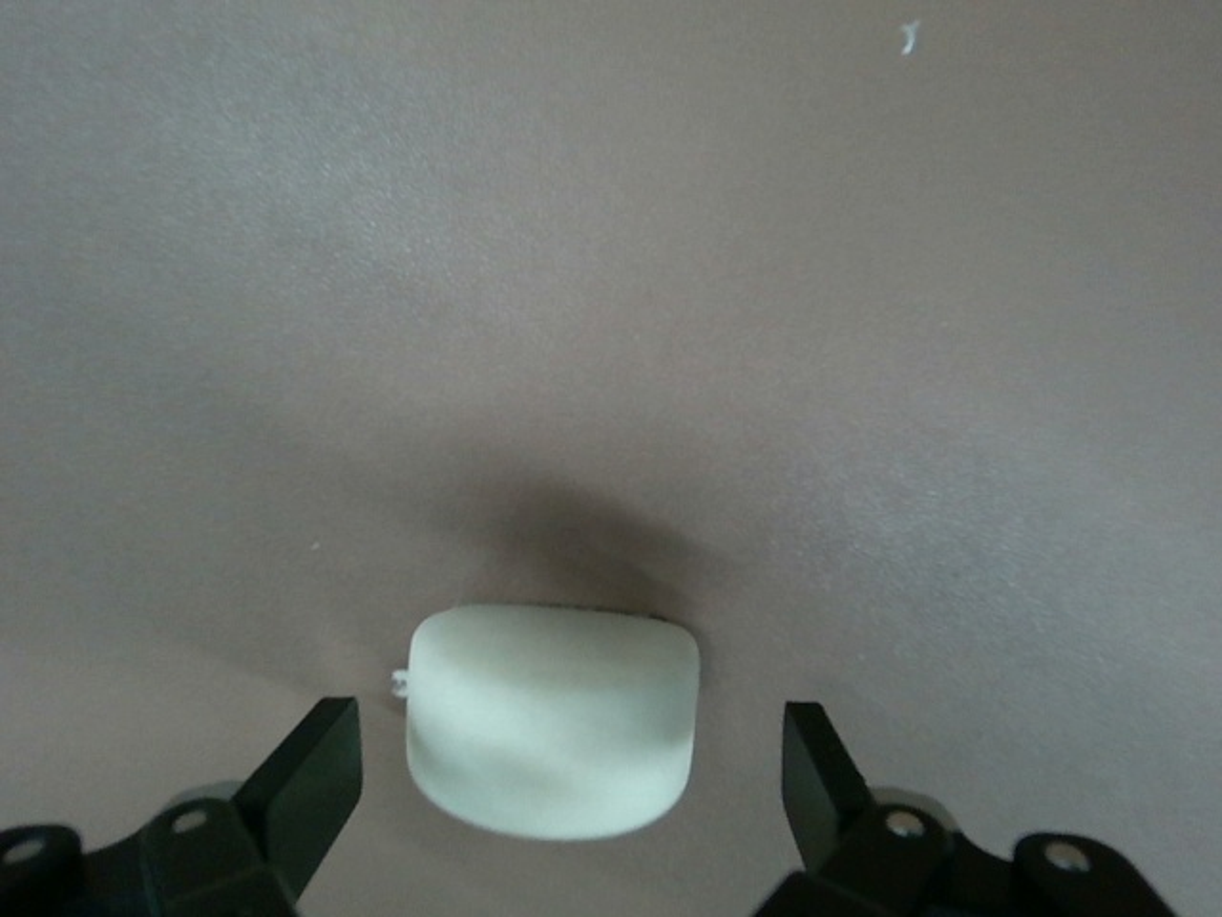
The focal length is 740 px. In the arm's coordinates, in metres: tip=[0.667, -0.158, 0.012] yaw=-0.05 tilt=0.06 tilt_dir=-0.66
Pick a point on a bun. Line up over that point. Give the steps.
Bun: at (552, 721)
Spot straight below the gripper: (570, 746)
Gap right in the picture ≈ -0.003 m
Gap up in the picture ≈ 0.015 m
Picture right, in the arm's axes = (cos(yaw), sin(yaw)) = (cos(-0.05), sin(-0.05)) = (0.999, -0.050)
Picture up, in the arm's axes = (-sin(yaw), cos(yaw)) = (0.050, 0.999)
Move = gap right × picture right + gap up × picture up = -0.003 × (0.999, -0.050) + 0.015 × (0.050, 0.999) = (-0.002, 0.015) m
Goal = tip + move = (0.667, -0.158) + (-0.002, 0.015) = (0.665, -0.143) m
Distance to move = √((-0.002)² + 0.015²) = 0.015 m
Lined up before moving (within 0.02 m)? 0.015 < 0.02, so yes
